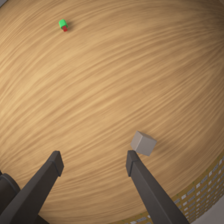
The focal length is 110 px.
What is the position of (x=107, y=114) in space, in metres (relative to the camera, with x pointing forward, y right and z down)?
(0.183, -0.008, 0.004)

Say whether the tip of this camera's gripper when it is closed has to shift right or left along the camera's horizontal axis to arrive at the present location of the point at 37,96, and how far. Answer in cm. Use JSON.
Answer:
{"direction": "left", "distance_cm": 12.5}

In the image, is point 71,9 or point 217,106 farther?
point 217,106

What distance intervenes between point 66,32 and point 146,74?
0.183 m

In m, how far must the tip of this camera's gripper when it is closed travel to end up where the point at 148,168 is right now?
0.141

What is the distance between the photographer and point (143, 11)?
0.170m

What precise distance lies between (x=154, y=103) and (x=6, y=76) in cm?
34.8

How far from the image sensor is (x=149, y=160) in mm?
193

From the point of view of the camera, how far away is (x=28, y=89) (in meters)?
0.173

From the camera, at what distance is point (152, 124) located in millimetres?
187

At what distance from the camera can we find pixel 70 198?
194 millimetres

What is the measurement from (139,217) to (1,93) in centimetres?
233.4

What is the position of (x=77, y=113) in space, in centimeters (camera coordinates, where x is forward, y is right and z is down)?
(18.1, -6.0, 0.2)

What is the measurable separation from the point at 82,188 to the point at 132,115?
0.191 metres

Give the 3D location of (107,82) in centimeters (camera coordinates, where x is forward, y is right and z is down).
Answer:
(17.9, -0.6, -5.0)

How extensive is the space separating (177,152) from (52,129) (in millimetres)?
262

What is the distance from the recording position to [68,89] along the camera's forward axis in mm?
177

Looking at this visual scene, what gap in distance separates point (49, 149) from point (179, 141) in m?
0.269

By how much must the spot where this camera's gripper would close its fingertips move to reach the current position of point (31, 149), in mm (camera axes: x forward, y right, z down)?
(68, -156, 28)

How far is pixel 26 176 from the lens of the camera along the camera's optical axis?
0.186 meters

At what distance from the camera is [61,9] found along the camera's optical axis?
160mm

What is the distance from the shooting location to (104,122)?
0.603 ft

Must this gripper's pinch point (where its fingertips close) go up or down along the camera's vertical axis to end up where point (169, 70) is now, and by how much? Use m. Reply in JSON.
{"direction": "up", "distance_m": 0.135}
